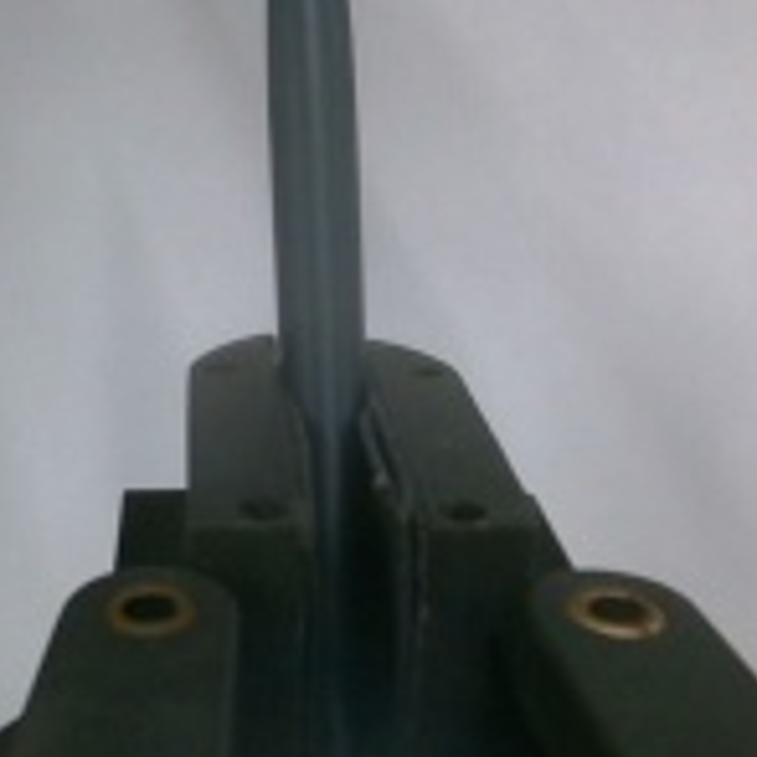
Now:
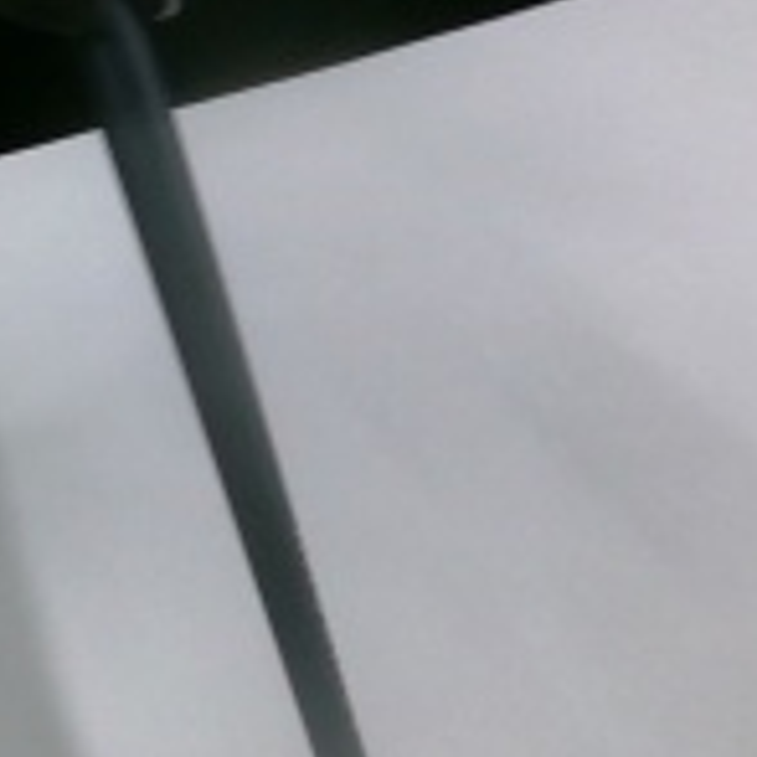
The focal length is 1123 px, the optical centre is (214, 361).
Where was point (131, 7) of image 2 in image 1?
moved
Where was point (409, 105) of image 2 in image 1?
out of view
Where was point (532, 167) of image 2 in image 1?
out of view
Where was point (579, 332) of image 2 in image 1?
out of view
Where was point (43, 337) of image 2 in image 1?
out of view
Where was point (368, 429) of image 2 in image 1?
out of view
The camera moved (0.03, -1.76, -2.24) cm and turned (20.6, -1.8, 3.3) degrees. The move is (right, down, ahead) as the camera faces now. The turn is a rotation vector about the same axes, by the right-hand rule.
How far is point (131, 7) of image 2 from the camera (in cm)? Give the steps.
Match in image 1: it moved, so can't triangulate
Depth by eye ≈ 11.7 cm
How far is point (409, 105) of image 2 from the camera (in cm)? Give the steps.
Match in image 1: out of view, so can't triangulate
Depth by eye ≈ 49.1 cm
